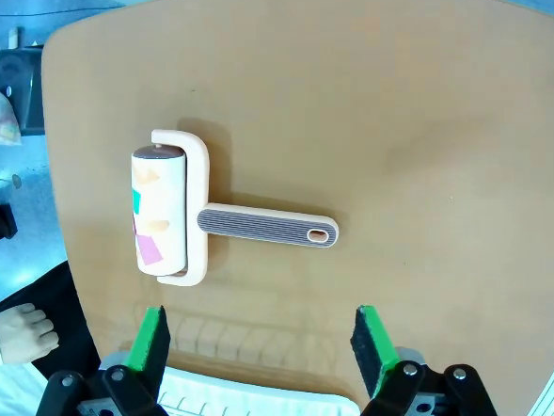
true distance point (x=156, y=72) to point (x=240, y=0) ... 10 cm
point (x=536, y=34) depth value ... 19 cm
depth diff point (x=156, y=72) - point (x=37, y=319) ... -19 cm
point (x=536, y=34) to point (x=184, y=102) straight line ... 30 cm
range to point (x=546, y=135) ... 21 cm
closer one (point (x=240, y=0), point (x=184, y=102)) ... Point (x=240, y=0)
